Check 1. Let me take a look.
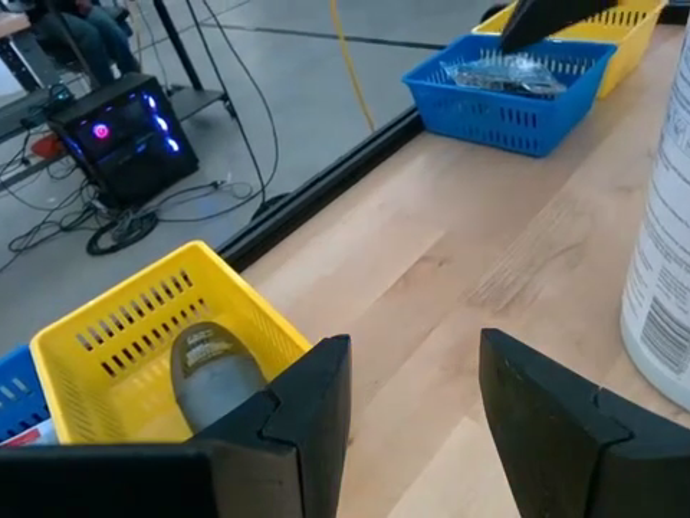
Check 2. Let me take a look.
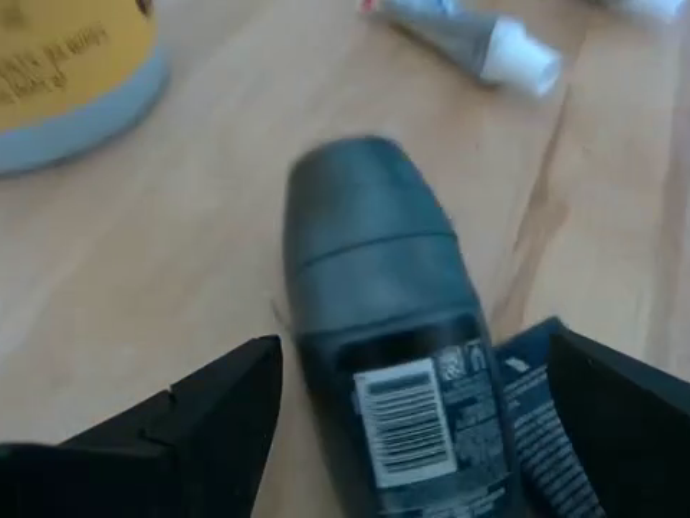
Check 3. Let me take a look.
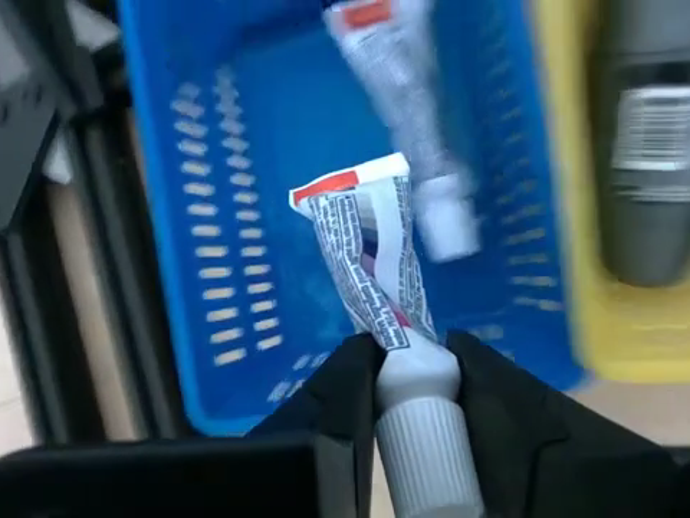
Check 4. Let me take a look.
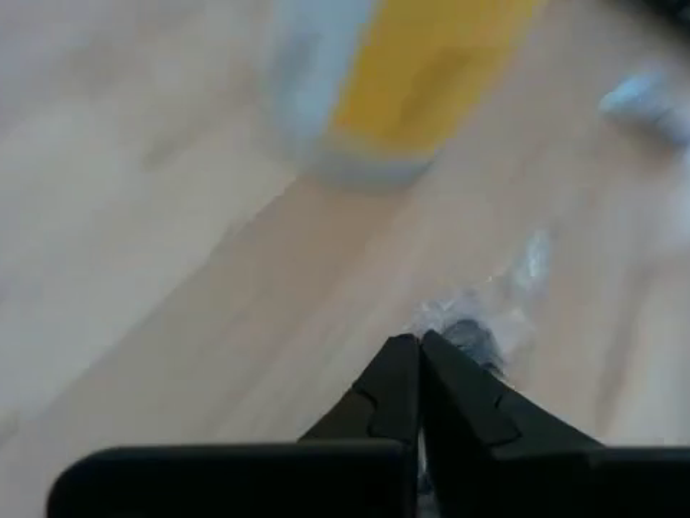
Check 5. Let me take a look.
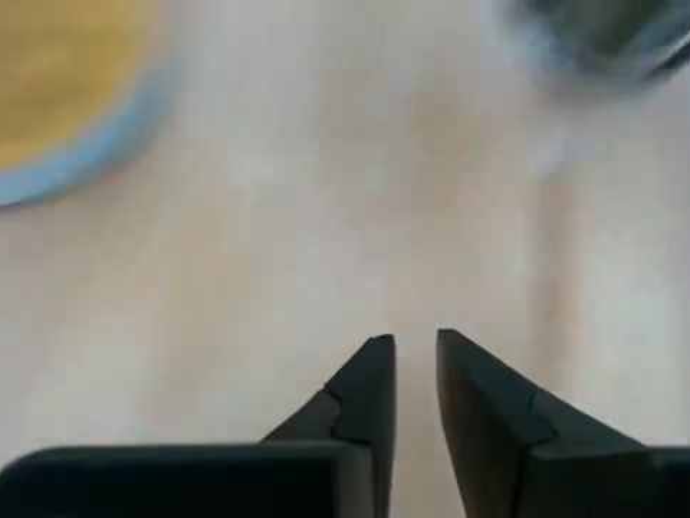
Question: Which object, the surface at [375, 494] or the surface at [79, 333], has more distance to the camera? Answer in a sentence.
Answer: The surface at [79, 333] is further.

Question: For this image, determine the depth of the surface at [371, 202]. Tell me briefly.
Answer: Around 5.7 inches.

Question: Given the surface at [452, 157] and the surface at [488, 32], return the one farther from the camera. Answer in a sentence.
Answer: I'd go with the surface at [488, 32].

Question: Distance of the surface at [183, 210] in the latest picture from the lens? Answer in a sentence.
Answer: The surface at [183, 210] in the latest picture sits about 5.6 inches away.

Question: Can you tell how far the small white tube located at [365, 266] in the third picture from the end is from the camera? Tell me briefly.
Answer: About 4.0 inches.

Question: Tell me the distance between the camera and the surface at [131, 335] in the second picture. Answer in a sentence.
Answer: I'd say 4.7 inches.

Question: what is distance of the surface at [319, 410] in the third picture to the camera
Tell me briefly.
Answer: Maybe 2.7 inches.

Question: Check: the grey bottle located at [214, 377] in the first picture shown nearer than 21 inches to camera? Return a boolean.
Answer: true

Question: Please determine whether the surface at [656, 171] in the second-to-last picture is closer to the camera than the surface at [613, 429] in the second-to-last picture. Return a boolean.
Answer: false

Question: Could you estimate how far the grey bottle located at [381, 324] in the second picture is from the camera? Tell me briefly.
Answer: 3.4 inches, roughly.

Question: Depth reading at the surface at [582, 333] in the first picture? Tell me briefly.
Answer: Close to 10.2 inches.

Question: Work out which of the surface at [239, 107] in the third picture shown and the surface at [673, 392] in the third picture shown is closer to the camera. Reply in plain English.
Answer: Going with the surface at [673, 392] in the third picture shown.

